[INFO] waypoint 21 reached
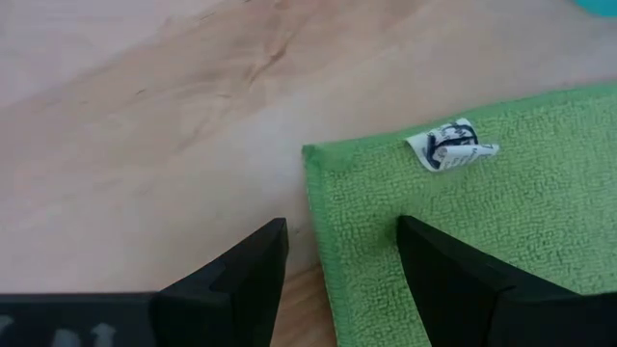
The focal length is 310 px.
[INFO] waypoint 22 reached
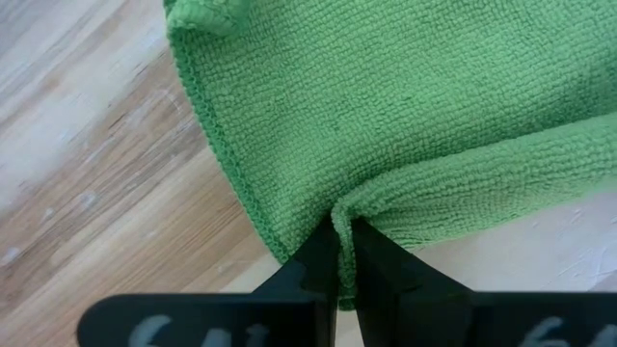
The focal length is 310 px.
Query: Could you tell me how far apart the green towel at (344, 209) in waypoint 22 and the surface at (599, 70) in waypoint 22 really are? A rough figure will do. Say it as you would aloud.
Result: Eighty-seven millimetres.
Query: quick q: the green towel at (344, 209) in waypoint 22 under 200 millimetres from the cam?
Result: Yep.
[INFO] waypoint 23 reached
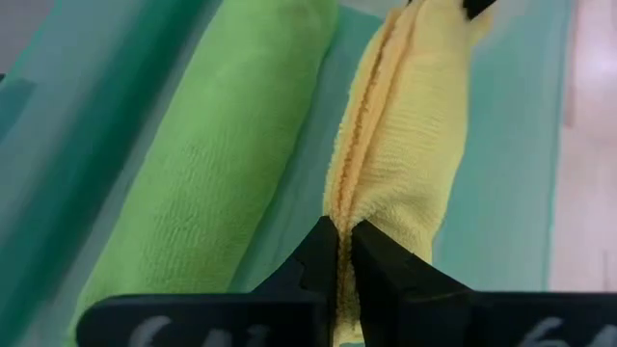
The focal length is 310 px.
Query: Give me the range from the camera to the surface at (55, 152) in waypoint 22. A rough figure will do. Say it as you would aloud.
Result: One hundred five millimetres.
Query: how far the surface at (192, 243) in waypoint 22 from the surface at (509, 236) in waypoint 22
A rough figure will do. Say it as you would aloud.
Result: One hundred ten millimetres.
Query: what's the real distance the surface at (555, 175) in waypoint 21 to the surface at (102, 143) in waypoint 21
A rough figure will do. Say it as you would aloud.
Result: One hundred sixty-two millimetres.
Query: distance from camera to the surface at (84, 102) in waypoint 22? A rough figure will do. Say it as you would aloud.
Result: One hundred two millimetres.
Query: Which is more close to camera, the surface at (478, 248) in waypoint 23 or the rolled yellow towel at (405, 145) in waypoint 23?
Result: The rolled yellow towel at (405, 145) in waypoint 23.
